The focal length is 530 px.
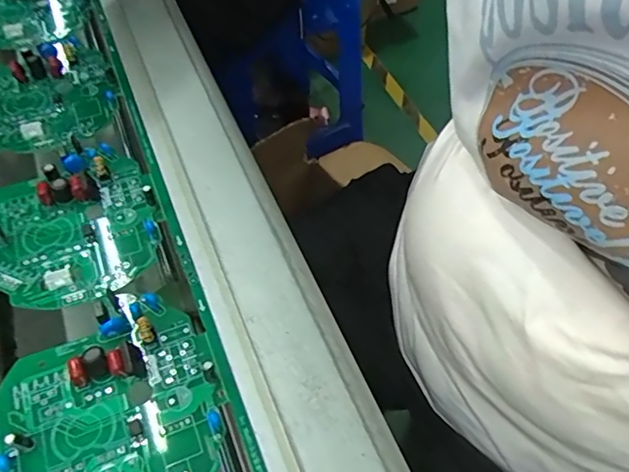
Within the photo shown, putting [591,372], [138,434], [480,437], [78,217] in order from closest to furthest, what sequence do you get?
[138,434]
[591,372]
[78,217]
[480,437]

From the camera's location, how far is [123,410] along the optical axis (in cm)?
21.5

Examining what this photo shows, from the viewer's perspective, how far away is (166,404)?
21.8cm

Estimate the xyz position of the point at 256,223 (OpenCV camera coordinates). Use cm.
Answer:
(-2.8, -0.6, 25.9)

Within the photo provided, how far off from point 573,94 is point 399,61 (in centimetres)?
140.8

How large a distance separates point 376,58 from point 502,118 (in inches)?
53.05

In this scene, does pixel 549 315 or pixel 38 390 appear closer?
pixel 38 390

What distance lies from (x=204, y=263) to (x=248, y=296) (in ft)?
0.105

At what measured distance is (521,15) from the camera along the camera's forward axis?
0.682 feet

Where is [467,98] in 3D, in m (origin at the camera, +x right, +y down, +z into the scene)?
(0.079, -0.071, 0.270)

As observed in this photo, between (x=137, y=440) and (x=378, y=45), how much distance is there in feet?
4.868

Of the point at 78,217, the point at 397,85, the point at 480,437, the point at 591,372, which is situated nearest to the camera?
the point at 591,372

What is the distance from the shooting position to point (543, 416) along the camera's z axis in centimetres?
27.2

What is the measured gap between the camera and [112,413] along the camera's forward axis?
21.5 centimetres

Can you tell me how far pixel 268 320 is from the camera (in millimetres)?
229

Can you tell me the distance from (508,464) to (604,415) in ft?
0.338

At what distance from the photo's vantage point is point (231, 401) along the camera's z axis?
0.715 ft

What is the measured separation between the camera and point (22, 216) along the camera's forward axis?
269 millimetres

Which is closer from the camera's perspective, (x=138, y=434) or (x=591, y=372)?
(x=138, y=434)

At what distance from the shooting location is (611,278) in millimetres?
244

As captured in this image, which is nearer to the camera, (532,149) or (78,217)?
(532,149)

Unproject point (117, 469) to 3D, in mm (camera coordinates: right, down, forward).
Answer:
(-74, 88, 202)

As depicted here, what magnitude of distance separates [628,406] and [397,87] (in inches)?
52.00
